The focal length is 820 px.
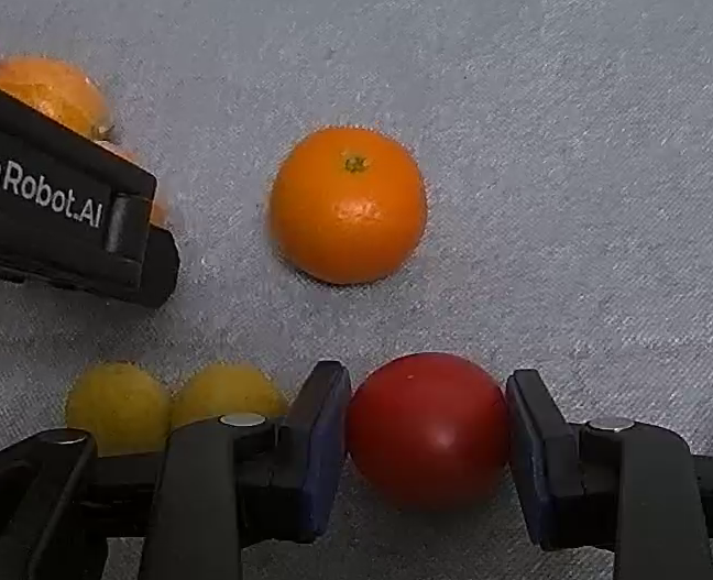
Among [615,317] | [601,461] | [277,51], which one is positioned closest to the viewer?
[601,461]

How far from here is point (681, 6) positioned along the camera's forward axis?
0.766ft

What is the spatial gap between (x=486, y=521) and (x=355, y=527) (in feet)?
0.091

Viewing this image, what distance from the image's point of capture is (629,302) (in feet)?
0.622

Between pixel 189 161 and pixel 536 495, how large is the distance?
166 millimetres

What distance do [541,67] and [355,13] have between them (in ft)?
0.213

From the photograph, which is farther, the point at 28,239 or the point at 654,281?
the point at 654,281

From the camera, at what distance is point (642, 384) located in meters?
0.178

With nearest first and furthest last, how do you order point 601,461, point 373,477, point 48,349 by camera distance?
point 601,461 < point 373,477 < point 48,349

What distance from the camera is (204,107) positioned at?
24.6 cm

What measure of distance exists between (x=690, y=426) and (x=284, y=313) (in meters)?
0.101

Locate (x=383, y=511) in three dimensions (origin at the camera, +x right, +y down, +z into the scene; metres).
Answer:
(0.005, 0.048, 0.173)

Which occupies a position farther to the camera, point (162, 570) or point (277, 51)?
point (277, 51)

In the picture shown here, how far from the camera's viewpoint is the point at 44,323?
0.214 metres

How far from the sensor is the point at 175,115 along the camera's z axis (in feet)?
0.807

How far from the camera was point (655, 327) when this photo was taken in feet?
0.607

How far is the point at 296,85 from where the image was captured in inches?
9.61

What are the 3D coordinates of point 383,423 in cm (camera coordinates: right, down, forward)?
(0.4, 2.2, 13.6)

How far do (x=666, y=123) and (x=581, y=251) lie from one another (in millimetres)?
48

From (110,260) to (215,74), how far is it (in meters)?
0.145

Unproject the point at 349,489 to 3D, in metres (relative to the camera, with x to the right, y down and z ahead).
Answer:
(-0.002, 0.043, 0.176)

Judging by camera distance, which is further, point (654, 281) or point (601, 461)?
point (654, 281)

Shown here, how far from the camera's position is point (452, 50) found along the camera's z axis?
240 millimetres
